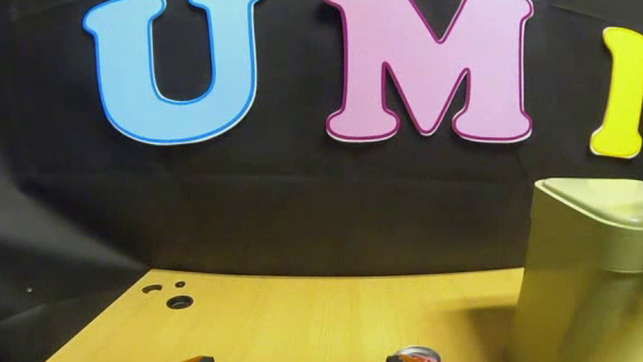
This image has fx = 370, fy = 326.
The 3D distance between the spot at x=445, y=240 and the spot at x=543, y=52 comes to 434 mm.
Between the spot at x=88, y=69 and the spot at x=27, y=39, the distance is 204 mm.
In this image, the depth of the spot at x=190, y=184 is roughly 607 mm.
